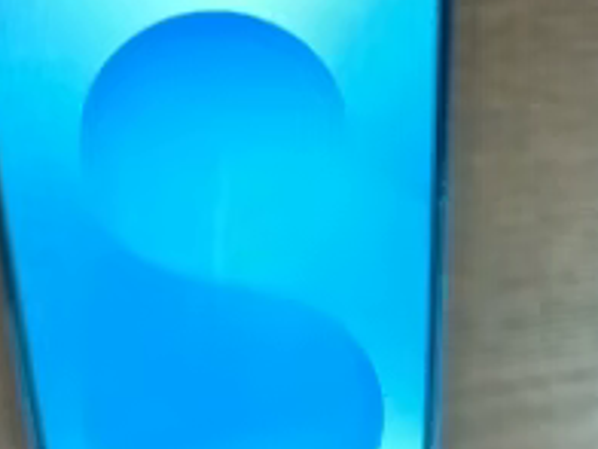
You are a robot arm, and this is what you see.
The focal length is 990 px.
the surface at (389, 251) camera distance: 17.7 cm.
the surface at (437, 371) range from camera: 19.0 cm.
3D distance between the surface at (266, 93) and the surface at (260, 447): 7.0 cm.
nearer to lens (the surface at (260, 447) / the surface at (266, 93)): The surface at (266, 93).
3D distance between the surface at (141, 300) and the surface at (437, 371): 5.8 cm.
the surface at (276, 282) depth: 17.8 cm.
